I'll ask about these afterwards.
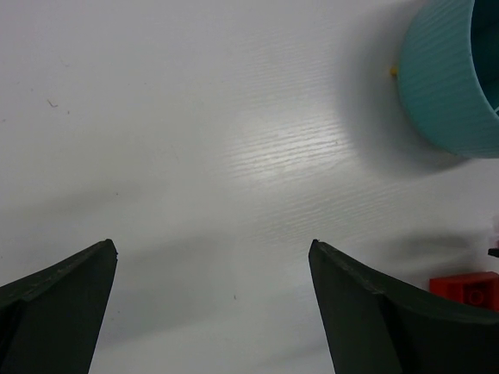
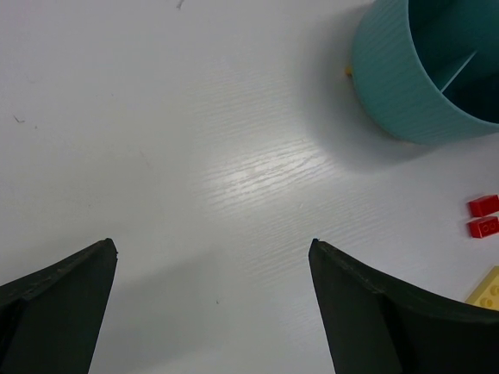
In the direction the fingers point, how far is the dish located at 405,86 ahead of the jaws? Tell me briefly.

13.9 cm from the fingertips.

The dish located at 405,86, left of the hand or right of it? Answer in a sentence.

That's right.

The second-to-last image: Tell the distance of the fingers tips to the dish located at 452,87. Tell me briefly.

Something like 19.9 cm.

